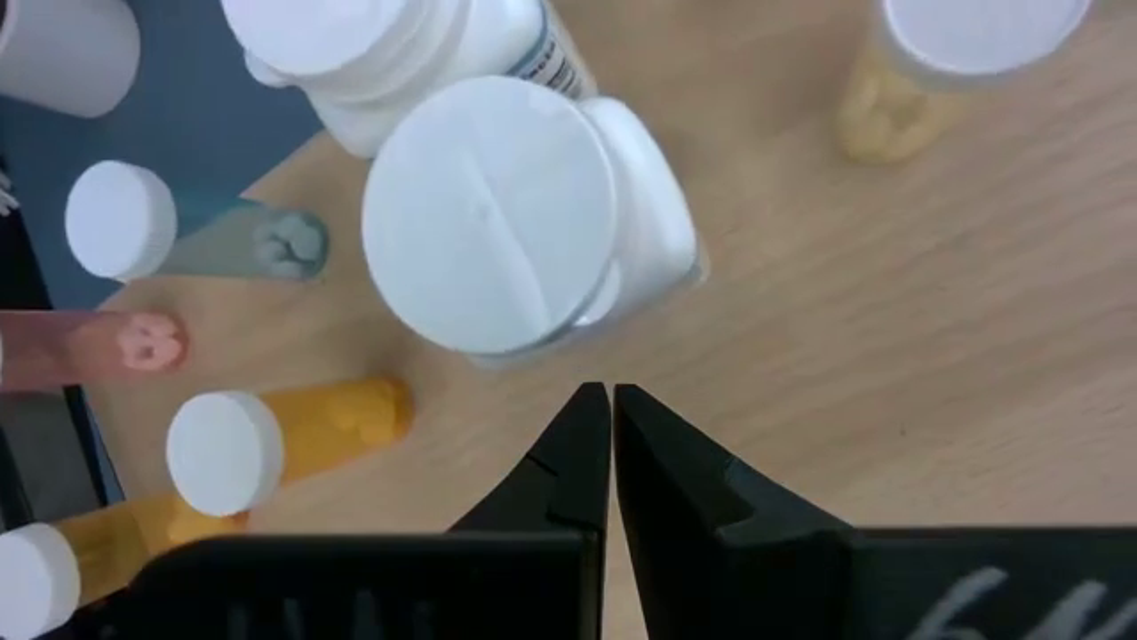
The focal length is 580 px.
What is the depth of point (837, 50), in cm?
14.3
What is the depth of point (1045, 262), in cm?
13.2
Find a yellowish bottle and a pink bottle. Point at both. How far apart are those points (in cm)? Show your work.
Yellowish bottle: pixel (251, 441), depth ≈ 12.4 cm
Pink bottle: pixel (64, 347), depth ≈ 17.1 cm
Gap across the image ≈ 8.3 cm
Depth gap = 17.1 − 12.4 = 4.7 cm
Distance = √(gap across the image² + depth gap²) = √(8.3² + 4.7²) = 9.5 cm
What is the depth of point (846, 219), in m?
0.144
